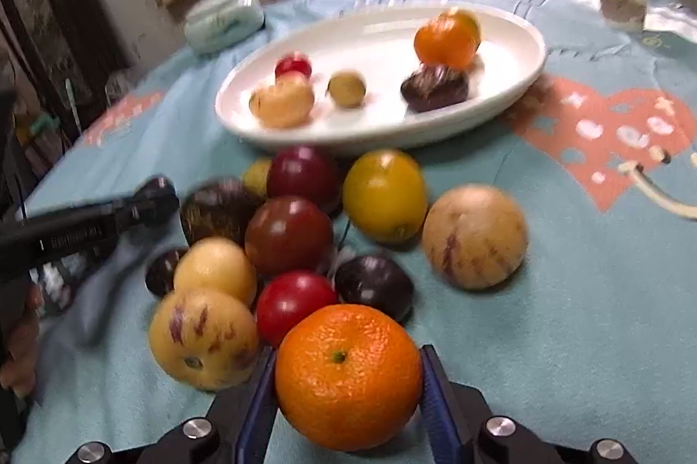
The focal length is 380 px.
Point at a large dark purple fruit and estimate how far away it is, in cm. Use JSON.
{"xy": [374, 282], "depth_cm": 13.8}
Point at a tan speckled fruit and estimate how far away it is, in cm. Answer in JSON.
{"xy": [473, 237], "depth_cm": 12.9}
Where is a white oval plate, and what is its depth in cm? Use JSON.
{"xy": [371, 43], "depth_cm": 32.8}
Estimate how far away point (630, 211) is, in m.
0.143
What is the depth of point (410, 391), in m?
0.099
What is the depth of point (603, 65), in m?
0.223
